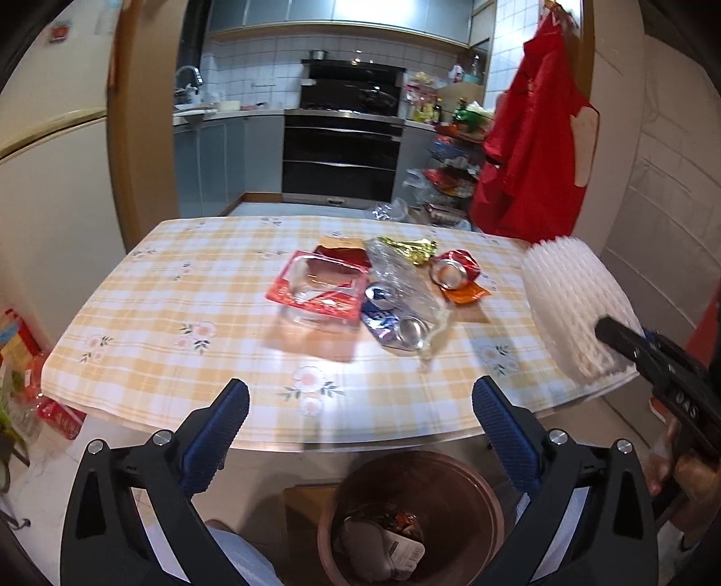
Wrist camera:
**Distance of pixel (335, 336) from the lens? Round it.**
38 centimetres.

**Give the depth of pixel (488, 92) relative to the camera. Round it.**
127 centimetres.

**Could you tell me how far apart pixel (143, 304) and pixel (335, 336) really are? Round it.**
34 centimetres.

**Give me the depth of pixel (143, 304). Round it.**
37 centimetres.

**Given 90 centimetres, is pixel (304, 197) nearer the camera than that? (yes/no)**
No.

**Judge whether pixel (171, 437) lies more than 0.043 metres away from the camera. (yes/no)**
Yes.

